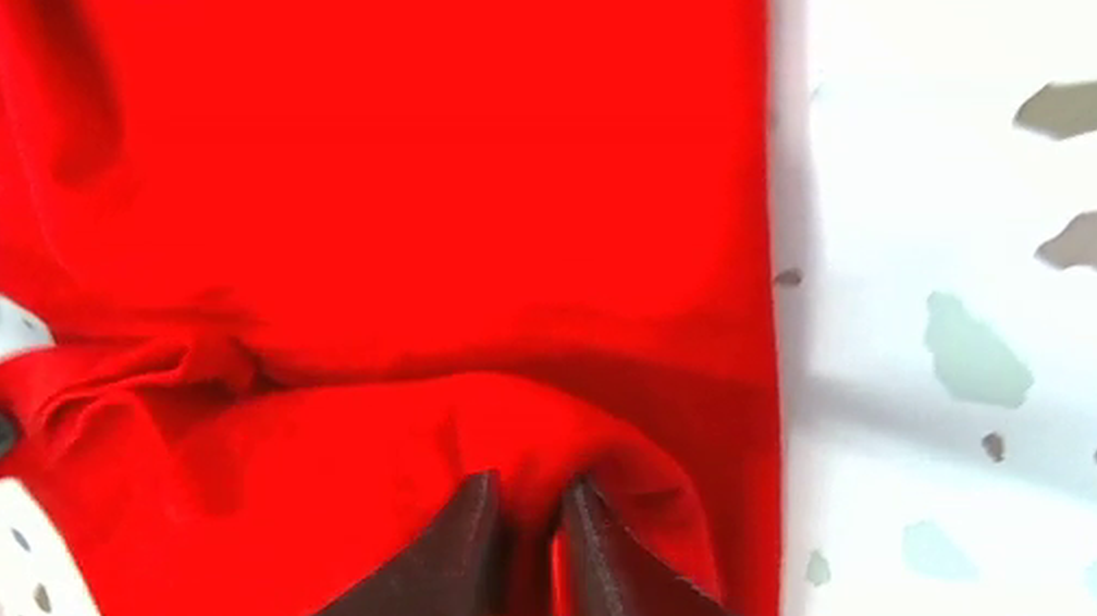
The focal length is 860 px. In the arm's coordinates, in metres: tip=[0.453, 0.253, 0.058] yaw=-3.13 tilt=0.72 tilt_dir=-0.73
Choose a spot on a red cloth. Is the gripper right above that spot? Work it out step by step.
Red cloth: at (366, 142)
Spot straight below the gripper: (554, 465)
Gap right in the image ≈ -0.062 m
Gap up in the image ≈ 0.050 m
Image right, in the arm's axes = (cos(yaw), sin(yaw)) = (cos(-3.13), sin(-3.13)) = (-1.000, -0.012)
Image up, in the arm's axes = (-sin(yaw), cos(yaw)) = (0.012, -1.000)
Move = gap right × image right + gap up × image up = -0.062 × (-1.000, -0.012) + 0.050 × (0.012, -1.000) = (0.063, -0.049) m
Goal = tip + move = (0.453, 0.253) + (0.063, -0.049) = (0.516, 0.204) m
Distance to move = √(0.063² + (-0.049)²) = 0.080 m
Lined up (within 0.02 m)? 0.080 ≥ 0.02, so no
